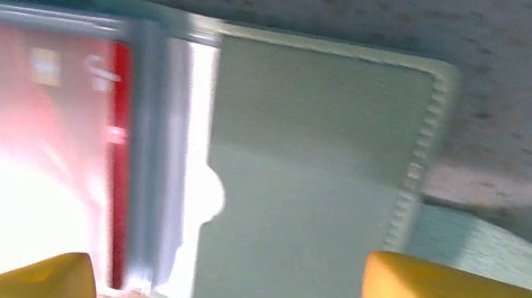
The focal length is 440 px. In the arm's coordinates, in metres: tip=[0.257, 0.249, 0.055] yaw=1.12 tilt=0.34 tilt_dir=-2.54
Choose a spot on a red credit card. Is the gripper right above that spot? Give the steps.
Red credit card: at (53, 90)
Where the gripper would land: (265, 195)
Error right in the picture ≈ -0.063 m
Error up in the picture ≈ 0.029 m
Picture right, in the arm's axes = (cos(yaw), sin(yaw)) = (cos(1.12), sin(1.12)) = (0.436, 0.900)
Picture up, in the arm's axes = (-sin(yaw), cos(yaw)) = (-0.900, 0.436)
Move = error right × picture right + error up × picture up = -0.063 × (0.436, 0.900) + 0.029 × (-0.900, 0.436) = (-0.054, -0.044) m
Target = tip + move = (0.257, 0.249) + (-0.054, -0.044) = (0.203, 0.205) m
Distance to move = √((-0.054)² + (-0.044)²) = 0.070 m
Lined up (within 0.02 m)? 0.070 ≥ 0.02, so no
